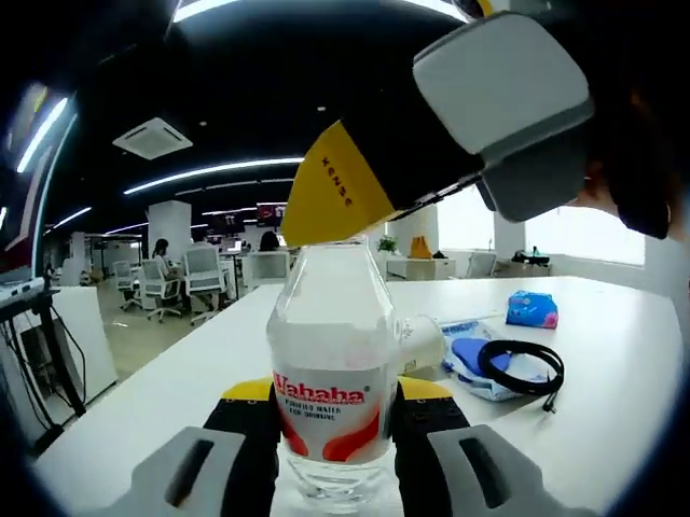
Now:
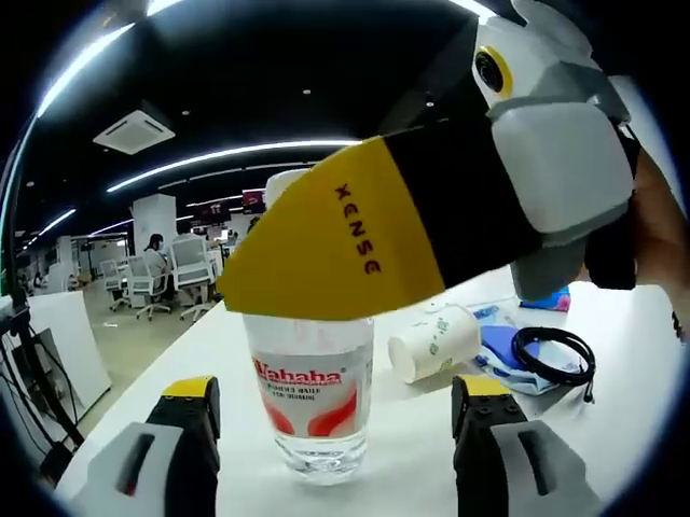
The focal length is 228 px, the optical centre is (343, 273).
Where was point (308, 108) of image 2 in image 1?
[320, 124]
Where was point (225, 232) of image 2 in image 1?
[239, 243]
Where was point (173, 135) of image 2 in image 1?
[190, 144]
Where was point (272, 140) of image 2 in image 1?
[285, 155]
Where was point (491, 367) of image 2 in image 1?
[456, 374]
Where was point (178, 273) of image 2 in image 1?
[190, 279]
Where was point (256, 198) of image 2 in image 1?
[270, 212]
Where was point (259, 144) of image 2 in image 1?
[273, 158]
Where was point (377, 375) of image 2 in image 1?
hidden
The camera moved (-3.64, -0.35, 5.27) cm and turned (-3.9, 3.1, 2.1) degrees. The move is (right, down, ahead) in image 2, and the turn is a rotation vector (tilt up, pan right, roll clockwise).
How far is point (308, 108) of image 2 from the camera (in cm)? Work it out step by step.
Same point in image 1: (320, 124)
Lens distortion: too large to triangulate
Depth by eye: about 274.0 cm
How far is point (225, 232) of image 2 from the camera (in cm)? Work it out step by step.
Same point in image 1: (239, 243)
Lens distortion: too large to triangulate
Depth by eye: about 367.5 cm
